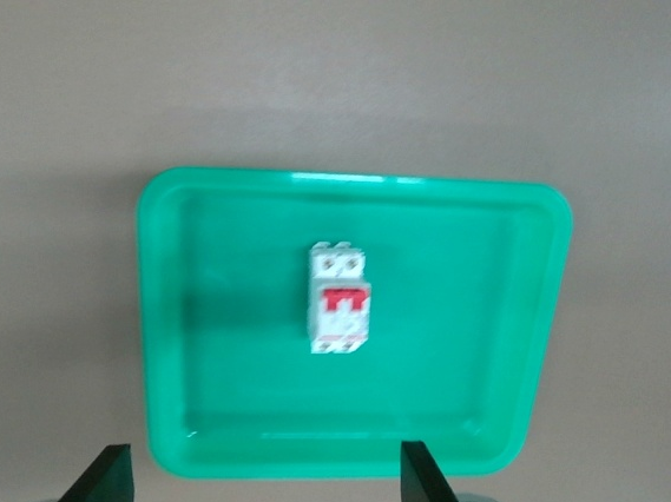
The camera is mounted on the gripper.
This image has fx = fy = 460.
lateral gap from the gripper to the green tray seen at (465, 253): 155 millimeters right.
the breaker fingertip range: 165 millimeters.
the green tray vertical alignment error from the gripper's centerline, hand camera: 60 millimeters up.
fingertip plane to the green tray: 228 millimeters.
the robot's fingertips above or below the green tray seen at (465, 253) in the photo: Below.
